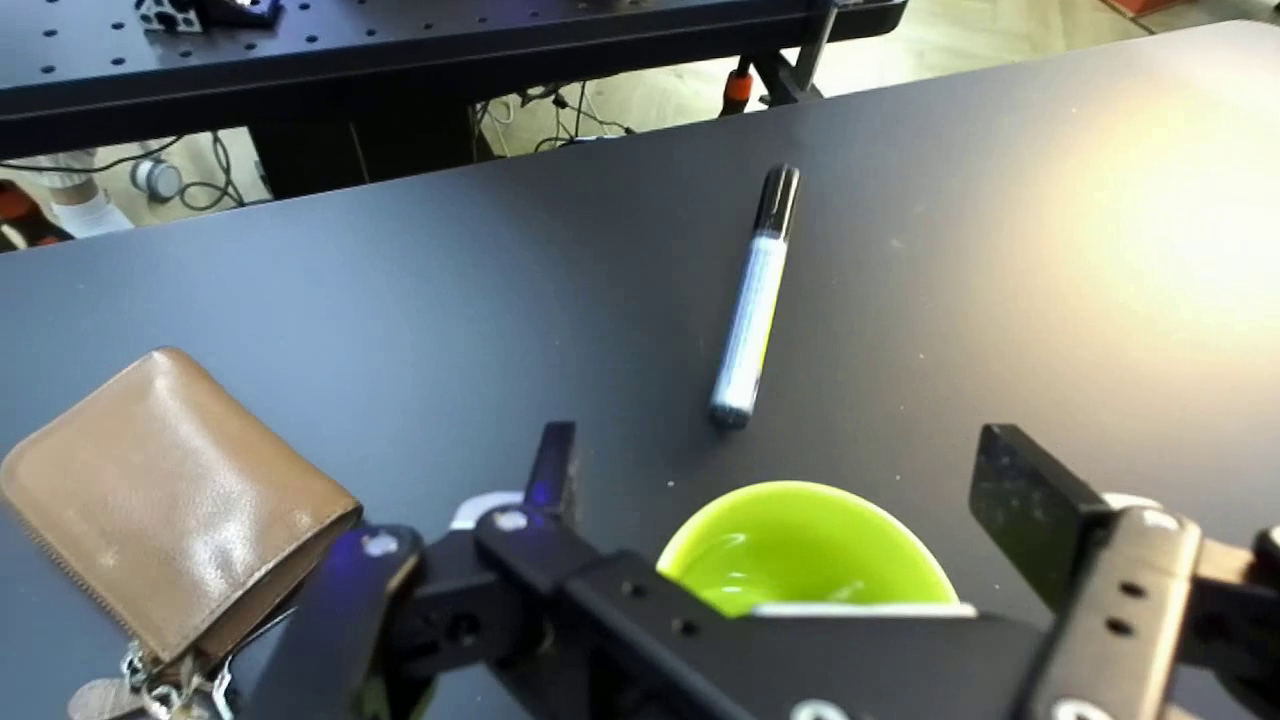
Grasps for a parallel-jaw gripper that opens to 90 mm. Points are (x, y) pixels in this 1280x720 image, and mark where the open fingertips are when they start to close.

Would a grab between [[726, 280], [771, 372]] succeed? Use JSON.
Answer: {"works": false, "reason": "slips"}

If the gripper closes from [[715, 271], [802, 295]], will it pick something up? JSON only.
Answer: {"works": true}

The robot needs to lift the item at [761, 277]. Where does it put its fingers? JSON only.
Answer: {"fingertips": [[719, 274], [797, 295]]}

